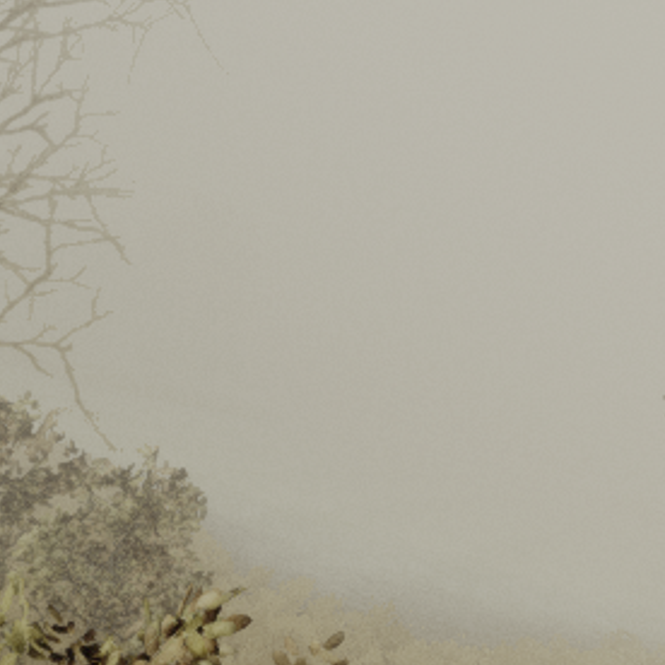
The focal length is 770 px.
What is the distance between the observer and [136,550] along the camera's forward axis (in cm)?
948

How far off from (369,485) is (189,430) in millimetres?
11166

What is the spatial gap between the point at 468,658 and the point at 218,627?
36.9ft

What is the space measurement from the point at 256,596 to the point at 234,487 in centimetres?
1454

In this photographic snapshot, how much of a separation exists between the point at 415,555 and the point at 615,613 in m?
5.70

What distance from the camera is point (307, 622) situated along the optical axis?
11765 mm

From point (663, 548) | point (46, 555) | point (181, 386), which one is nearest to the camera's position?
point (46, 555)

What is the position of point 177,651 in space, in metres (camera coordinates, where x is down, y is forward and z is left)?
(1.06, 3.05, 0.48)

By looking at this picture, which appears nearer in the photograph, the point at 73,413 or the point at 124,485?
the point at 124,485

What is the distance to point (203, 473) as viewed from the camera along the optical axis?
30.2 m

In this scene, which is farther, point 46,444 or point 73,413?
point 73,413

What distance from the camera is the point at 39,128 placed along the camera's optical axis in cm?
863

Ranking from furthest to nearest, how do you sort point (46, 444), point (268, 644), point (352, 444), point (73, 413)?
point (352, 444) > point (73, 413) > point (268, 644) > point (46, 444)

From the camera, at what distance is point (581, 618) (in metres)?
19.5

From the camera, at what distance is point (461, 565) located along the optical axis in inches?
923

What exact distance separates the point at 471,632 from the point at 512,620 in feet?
7.06

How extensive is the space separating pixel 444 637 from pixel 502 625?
242cm

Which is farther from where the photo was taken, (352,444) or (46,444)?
(352,444)
